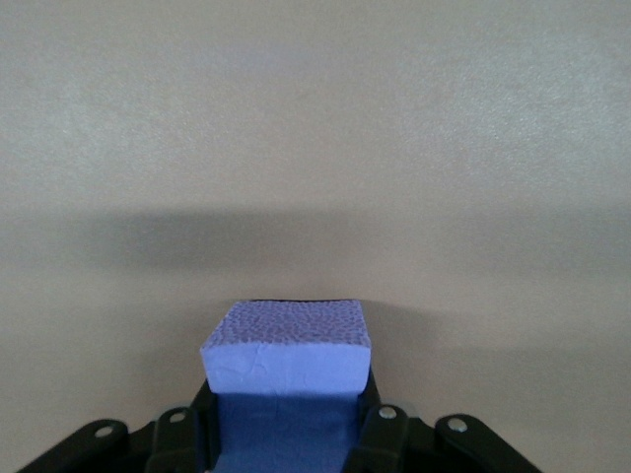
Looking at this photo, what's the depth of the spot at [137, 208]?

189mm

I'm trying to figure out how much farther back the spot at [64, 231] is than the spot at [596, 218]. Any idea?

28mm

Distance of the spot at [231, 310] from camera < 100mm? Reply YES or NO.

NO

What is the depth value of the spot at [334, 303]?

178mm

